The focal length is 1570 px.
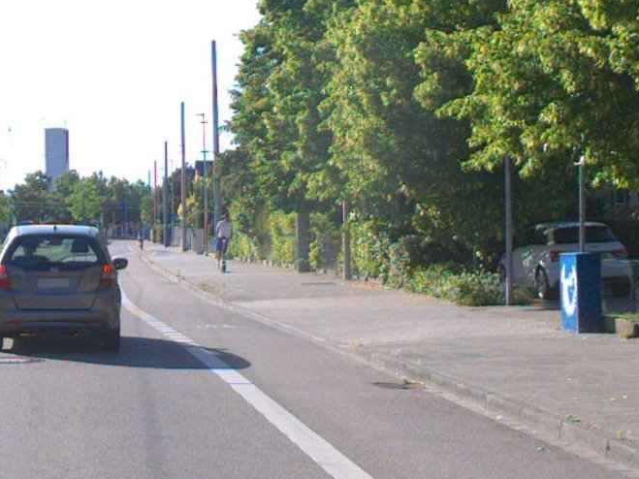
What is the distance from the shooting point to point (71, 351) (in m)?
19.0

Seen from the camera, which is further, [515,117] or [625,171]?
[625,171]

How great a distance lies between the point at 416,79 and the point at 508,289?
409cm

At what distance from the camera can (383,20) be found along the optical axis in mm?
30078

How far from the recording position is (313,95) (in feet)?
122

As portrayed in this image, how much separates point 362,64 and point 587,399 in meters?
17.6

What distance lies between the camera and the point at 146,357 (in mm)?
18456

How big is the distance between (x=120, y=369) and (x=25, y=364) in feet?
4.04

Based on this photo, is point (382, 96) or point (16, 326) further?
point (382, 96)

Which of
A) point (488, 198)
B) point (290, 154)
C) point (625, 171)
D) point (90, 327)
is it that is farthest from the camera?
point (290, 154)

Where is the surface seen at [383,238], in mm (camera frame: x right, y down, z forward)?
(1491, -24, 37953)

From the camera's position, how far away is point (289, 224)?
56095 millimetres

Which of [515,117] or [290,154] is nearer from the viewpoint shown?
[515,117]

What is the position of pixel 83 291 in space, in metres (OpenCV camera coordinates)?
(-2.78, 0.59, 18.33)

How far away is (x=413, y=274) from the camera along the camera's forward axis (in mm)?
35247

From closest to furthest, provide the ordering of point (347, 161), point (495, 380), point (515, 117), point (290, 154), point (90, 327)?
point (495, 380) < point (90, 327) < point (515, 117) < point (347, 161) < point (290, 154)

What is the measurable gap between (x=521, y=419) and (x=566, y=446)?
5.21 feet

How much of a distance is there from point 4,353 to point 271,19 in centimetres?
2712

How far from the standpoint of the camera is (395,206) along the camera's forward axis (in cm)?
3550

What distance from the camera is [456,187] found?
29644mm

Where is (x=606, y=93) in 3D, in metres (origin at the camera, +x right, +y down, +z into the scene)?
(3.39, -1.67, 19.33)

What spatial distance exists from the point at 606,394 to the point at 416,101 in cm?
1605

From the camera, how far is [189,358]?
18565mm
